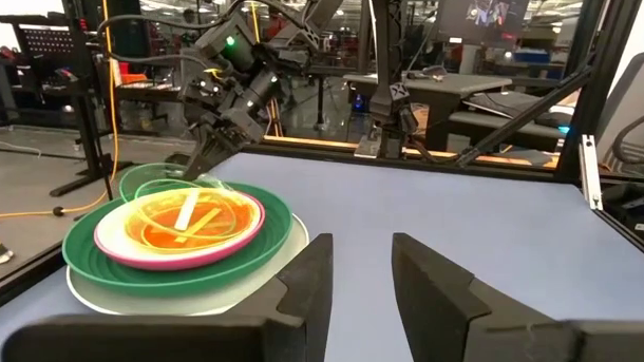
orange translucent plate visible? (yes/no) Yes
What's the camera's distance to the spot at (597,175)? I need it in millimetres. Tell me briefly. I'd estimate 623 mm.
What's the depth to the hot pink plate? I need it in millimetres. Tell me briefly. Close to 361 mm.
